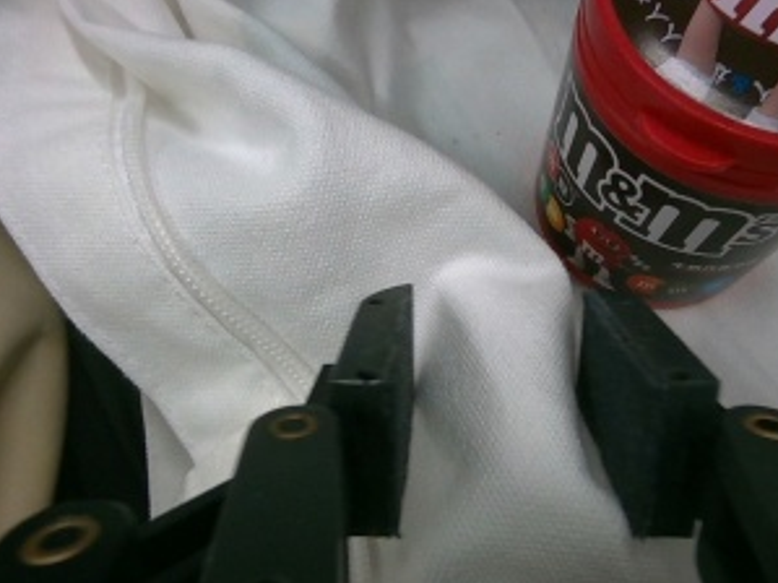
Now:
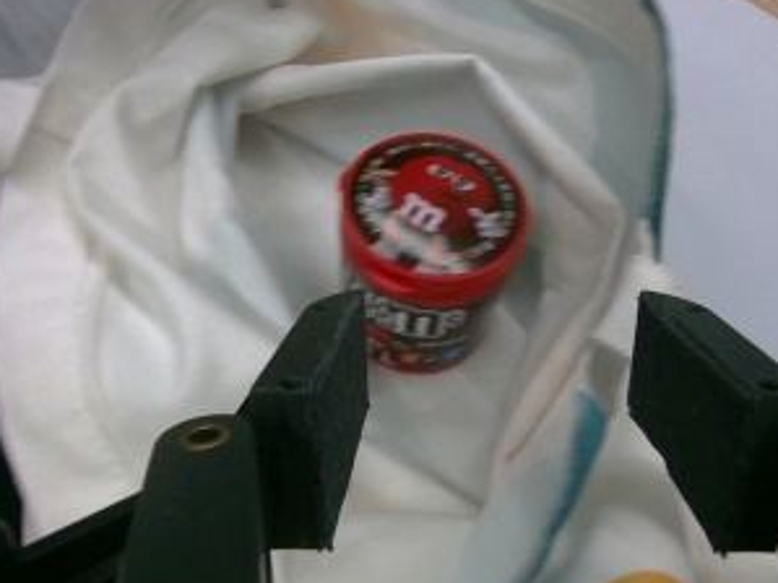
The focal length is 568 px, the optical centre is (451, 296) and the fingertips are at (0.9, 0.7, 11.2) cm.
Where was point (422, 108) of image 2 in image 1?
out of view
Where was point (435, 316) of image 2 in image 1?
[737, 219]
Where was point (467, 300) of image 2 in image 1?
out of view
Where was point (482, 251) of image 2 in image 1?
out of view
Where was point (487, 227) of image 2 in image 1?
out of view
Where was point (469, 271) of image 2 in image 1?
out of view
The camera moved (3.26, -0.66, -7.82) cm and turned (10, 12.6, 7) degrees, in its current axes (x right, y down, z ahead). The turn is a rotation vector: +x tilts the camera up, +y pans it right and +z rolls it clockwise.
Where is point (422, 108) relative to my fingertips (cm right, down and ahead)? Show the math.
Match in image 1: out of view, so can't triangulate
Depth by eye ~ 25.0 cm
Right of the camera = (x - centre x) * depth / focal length = (422 - 451) * 25.0 / 568 = -1.3 cm
Down from the camera = (y - centre y) * depth / focal length = (108 - 296) * 25.0 / 568 = -8.3 cm
From the fingertips = (right, down, depth) - fingertips = (-1.3, -8.3, 25.0) - (0.9, 0.7, 11.2) = (-2.2, -9.0, 13.8) cm
Would the fingertips close on that exact spot? no
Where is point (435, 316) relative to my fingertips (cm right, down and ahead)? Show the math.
Match in image 1: (737, 219)
Lens distortion: small
With the camera's turn undone = (737, 219) rotated by (-10, -12.6, -7) degrees = (587, 297)
Parallax in x = 587 - 435 = 152 px
Pixels from centre = 587 - 451 = 136 px
Depth = (focal length * move right - pixels from centre * move ahead) / parallax = (568 * 3.26 - 136 * (-7.82)) / 152 = (1851.68 - (-1063.52)) / 152 = 2915.2 / 152 = 19.2 cm
Right of the camera = (x - centre x) * depth / focal length = (435 - 451) * 19.2 / 568 = -0.5 cm
Down from the camera = (y - centre y) * depth / focal length = (316 - 296) * 19.2 / 568 = 0.7 cm
From the fingertips = (right, down, depth) - fingertips = (-0.5, 0.7, 19.2) - (0.9, 0.7, 11.2) = (-1.4, 0.0, 8.0) cm
Would the fingertips close on that exact spot? no
